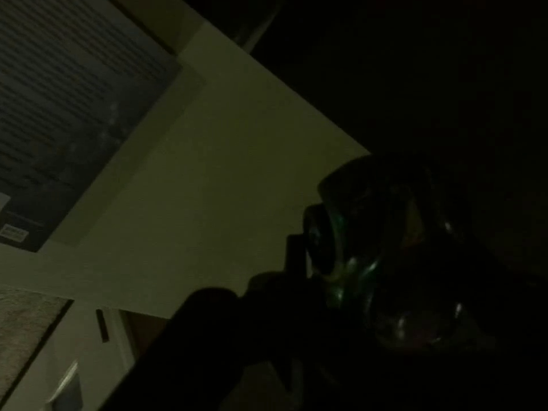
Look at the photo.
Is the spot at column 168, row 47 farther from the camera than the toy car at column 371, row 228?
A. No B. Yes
B
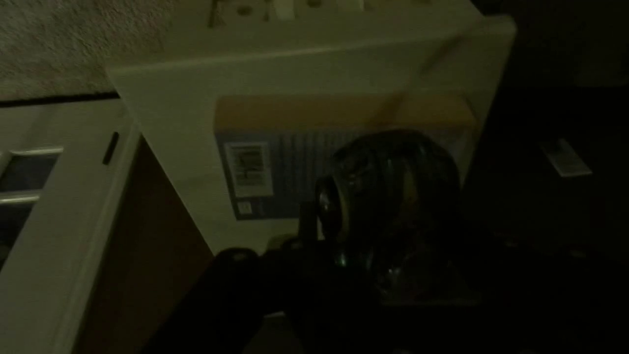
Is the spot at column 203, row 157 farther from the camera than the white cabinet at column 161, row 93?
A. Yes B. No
A
